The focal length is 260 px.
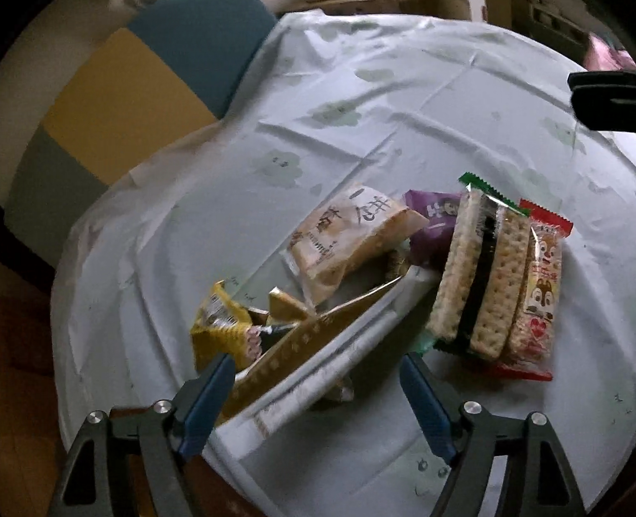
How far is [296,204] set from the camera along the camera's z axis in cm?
21.7

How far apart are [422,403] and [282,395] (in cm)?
7.5

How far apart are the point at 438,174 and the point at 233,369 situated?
198 millimetres

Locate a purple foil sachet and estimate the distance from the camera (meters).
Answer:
[433,226], 0.146 meters

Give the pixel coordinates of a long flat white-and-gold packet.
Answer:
[322,359]

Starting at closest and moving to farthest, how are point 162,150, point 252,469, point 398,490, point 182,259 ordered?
point 398,490
point 252,469
point 182,259
point 162,150

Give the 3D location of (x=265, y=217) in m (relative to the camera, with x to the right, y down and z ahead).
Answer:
(-0.046, -0.036, 0.222)

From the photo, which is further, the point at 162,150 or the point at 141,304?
the point at 162,150

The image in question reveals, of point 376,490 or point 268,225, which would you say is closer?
point 376,490

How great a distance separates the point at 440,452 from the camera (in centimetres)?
5.8

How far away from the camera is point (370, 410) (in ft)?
0.44

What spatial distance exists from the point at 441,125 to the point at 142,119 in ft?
2.44

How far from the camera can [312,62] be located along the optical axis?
20.28 inches

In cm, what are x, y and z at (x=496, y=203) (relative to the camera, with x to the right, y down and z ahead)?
(10.5, -3.5, 12.4)

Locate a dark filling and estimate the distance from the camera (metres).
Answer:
(478, 282), 0.117 metres

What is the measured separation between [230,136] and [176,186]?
185 mm

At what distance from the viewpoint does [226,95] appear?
637 millimetres

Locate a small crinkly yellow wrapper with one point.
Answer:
(218, 330)

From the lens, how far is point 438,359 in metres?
0.14

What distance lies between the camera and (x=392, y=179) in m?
0.20

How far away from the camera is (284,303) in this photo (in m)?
0.15
